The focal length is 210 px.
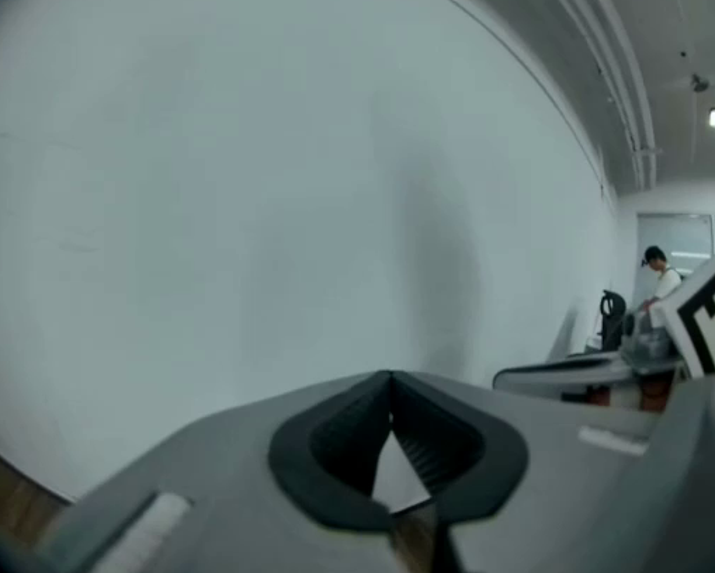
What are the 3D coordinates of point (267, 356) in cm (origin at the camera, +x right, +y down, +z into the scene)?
(-16.9, 13.1, 38.4)

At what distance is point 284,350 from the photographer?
0.393m

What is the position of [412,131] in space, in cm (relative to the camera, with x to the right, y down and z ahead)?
(11.8, -35.5, 39.9)

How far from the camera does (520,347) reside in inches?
28.76

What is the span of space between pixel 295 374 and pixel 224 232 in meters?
0.293

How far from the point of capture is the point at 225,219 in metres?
0.318

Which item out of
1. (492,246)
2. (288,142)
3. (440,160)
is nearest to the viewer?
(288,142)

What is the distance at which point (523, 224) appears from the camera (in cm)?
60.0

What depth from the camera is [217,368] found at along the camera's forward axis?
0.354m

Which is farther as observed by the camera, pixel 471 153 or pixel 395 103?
pixel 471 153

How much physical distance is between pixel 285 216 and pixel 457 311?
47.9 cm

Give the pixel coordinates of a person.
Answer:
[665, 282]

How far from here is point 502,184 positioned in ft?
1.744

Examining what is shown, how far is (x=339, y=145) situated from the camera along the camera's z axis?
0.356 metres

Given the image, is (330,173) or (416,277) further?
(416,277)

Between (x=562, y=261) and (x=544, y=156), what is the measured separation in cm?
54.6

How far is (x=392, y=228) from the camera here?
1.399 ft

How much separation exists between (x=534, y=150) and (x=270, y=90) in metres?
0.948
